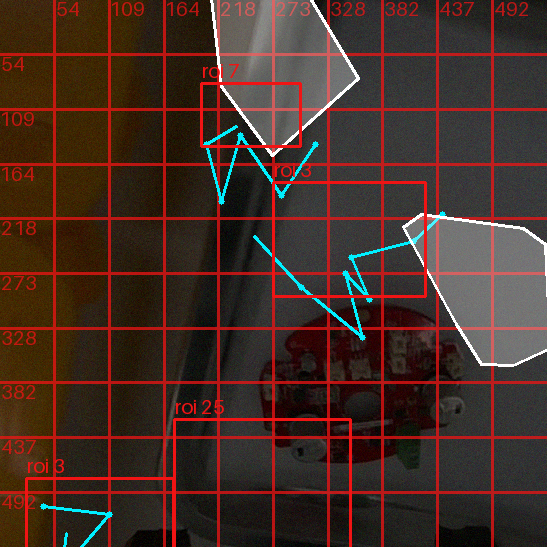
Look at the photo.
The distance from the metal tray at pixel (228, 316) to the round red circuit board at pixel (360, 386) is seven centimetres.
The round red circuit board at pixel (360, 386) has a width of nine centimetres.
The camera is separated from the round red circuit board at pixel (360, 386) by twenty-four centimetres.
